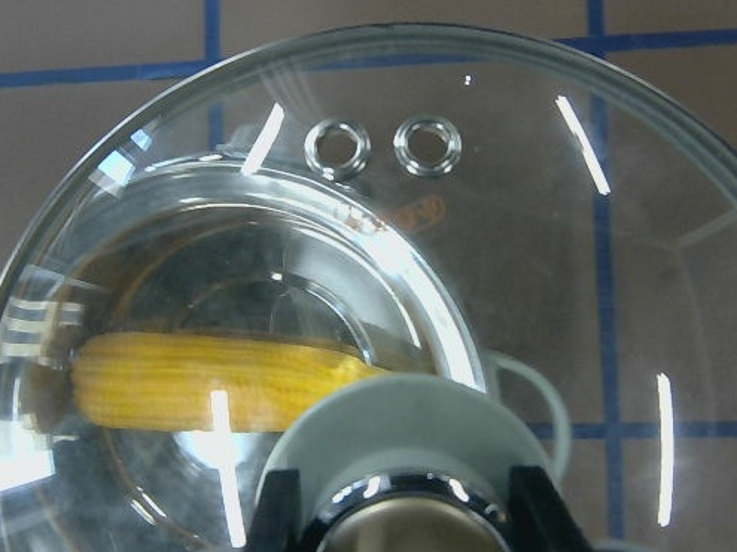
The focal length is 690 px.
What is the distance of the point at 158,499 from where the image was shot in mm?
241

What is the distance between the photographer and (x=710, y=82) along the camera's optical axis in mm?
426

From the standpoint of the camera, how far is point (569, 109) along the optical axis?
21.9 cm

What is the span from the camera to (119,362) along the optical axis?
0.235 m

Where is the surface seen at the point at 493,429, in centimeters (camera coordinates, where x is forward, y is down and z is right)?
(16.5, 3.6, 3.0)

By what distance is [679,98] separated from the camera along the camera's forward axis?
42.8 centimetres

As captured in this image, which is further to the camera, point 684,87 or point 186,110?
point 684,87

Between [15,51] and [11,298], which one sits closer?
[11,298]

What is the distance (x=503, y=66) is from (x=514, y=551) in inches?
5.53

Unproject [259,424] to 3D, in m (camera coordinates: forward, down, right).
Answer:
(0.240, 0.052, -0.038)

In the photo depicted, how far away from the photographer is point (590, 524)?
0.416m

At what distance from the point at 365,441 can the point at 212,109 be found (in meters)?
0.117

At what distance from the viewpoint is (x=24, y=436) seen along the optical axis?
22.1 centimetres

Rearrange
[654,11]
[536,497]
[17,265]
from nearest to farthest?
1. [536,497]
2. [17,265]
3. [654,11]

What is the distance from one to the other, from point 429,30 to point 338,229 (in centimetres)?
7.3

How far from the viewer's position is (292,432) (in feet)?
0.546

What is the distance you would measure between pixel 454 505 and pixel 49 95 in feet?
1.381

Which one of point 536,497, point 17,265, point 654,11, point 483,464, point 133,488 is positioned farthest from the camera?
point 654,11

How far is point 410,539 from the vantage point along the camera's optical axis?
13.8 centimetres

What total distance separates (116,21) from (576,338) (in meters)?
0.365

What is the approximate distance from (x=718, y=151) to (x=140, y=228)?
0.183 m

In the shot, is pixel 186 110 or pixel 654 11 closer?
pixel 186 110

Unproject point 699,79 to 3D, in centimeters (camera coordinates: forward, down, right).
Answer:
(42.7, -12.3, 20.6)
